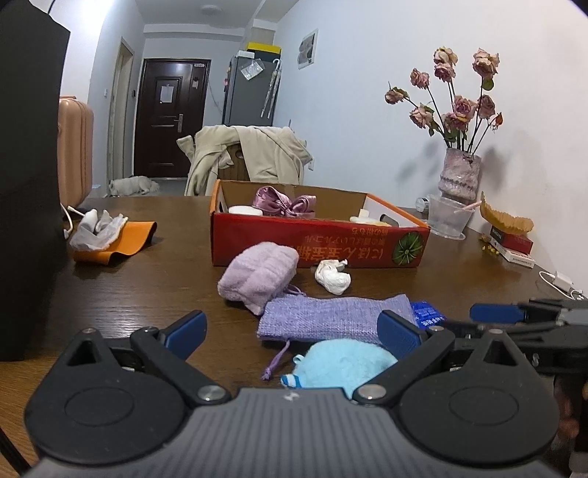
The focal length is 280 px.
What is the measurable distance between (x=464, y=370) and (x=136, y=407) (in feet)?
0.28

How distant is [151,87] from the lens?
3537mm

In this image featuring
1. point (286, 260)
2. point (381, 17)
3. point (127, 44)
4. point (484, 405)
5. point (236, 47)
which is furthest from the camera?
point (236, 47)

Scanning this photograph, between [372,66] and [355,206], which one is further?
[372,66]

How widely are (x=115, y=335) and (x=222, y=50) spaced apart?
4.90 meters

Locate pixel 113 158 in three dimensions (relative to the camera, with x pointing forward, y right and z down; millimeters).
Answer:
(3143, -2538, -1227)

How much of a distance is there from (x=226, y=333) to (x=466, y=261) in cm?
49.4

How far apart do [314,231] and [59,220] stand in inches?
14.59

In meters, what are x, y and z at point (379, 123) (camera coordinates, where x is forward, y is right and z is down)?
(1.249, 0.439, -0.615)

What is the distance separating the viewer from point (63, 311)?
0.661 feet

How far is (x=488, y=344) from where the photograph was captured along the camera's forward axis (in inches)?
2.89

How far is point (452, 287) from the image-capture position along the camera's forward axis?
1.232ft

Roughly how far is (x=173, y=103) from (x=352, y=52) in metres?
3.56

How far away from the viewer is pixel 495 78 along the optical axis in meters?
0.60

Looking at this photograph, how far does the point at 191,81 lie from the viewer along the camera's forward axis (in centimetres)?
374.9

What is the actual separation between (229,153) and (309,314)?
1058 mm

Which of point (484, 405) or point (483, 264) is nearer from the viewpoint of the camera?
point (484, 405)

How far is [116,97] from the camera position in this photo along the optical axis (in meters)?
2.83

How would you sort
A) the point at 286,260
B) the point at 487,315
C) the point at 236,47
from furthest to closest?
the point at 236,47 → the point at 286,260 → the point at 487,315

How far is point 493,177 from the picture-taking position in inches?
27.58

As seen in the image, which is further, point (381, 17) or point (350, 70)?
point (350, 70)

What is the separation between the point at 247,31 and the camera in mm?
3083

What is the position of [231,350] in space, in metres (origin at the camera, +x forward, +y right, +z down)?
(0.215, -0.052, 0.089)
